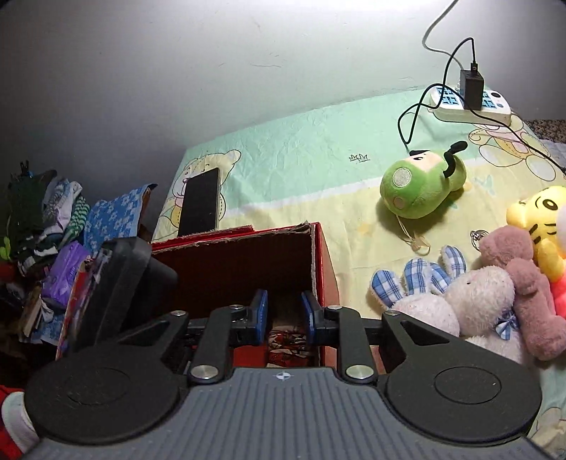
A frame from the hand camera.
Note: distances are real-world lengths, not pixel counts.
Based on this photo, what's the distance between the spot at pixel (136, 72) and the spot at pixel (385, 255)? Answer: 52.1cm
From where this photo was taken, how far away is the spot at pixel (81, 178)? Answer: 56.8cm
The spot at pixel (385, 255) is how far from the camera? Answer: 26.0cm
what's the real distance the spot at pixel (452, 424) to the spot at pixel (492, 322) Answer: 16.4cm
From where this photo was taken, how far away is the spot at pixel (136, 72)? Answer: 38.6cm
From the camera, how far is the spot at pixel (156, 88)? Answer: 42.1cm
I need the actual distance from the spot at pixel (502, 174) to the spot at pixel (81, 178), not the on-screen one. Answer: 90.1cm
